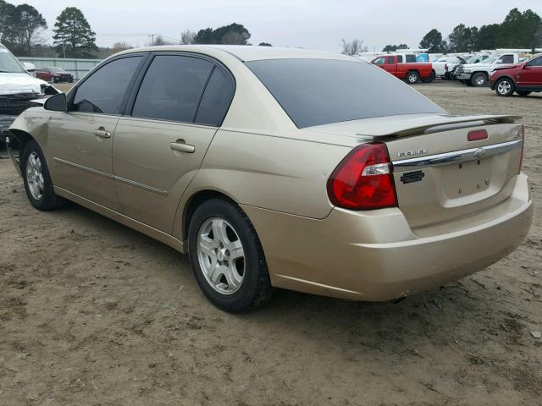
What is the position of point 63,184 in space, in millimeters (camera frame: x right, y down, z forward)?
(-1933, -170, 4914)

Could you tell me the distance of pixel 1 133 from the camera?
8547 millimetres

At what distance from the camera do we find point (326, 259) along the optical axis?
262cm

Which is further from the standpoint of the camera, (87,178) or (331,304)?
(87,178)

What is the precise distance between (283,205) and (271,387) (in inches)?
35.7

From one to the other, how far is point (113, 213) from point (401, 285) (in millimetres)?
2611

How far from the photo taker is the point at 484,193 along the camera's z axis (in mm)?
2963

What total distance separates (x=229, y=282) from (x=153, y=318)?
0.52m

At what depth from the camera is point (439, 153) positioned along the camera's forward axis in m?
2.65

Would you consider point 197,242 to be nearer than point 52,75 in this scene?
Yes

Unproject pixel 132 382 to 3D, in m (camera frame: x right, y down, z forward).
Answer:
(-0.69, 0.89, 2.61)

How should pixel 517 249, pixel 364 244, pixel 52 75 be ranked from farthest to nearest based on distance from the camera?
pixel 52 75, pixel 517 249, pixel 364 244

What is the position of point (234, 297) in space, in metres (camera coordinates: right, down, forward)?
(-0.22, 0.57, 3.20)

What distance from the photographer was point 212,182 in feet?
10.2

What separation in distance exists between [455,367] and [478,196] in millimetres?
931

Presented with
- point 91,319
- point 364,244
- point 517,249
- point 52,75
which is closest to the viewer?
point 364,244

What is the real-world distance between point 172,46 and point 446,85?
2895 centimetres

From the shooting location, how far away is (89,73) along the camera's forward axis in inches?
187

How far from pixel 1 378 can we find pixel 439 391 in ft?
7.12

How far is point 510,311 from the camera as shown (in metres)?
3.36

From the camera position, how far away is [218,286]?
3346mm

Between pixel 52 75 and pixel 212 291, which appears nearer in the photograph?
pixel 212 291

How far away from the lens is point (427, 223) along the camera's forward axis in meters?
2.64
